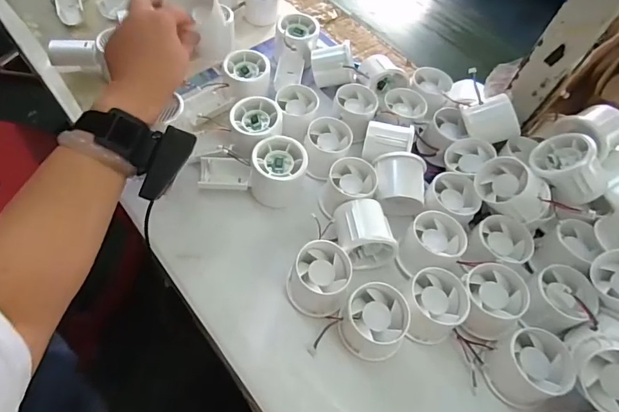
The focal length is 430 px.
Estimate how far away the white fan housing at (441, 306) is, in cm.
39.1
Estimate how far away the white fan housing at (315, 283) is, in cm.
40.3
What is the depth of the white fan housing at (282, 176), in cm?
45.7
